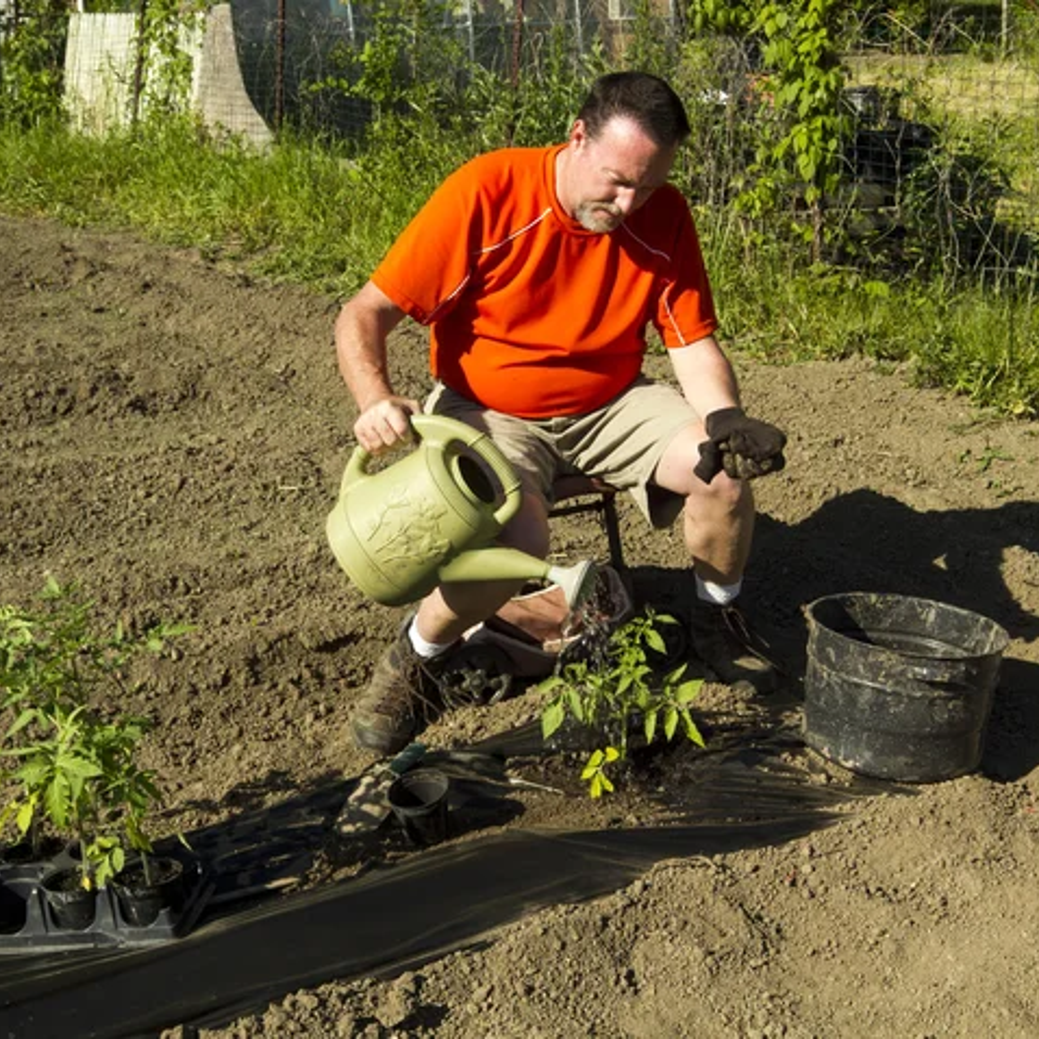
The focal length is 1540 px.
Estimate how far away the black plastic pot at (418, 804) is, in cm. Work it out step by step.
Edges: (418, 770), (418, 847)
True span: about 14.7 cm
Apparent span = 847 - 770 = 77 px
Depth = focal length * true span / apparent span = 1540 * 14.7 / 77 = 294.0 cm
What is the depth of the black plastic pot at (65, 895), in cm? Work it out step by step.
Edges: (69, 867), (69, 930)
True span: about 11.0 cm
Apparent span = 930 - 867 = 63 px
Depth = focal length * true span / apparent span = 1540 * 11.0 / 63 = 268.9 cm
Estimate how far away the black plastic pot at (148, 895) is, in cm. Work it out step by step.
Edges: (146, 854), (146, 927)
True span: about 12.7 cm
Apparent span = 927 - 854 = 73 px
Depth = focal length * true span / apparent span = 1540 * 12.7 / 73 = 267.9 cm
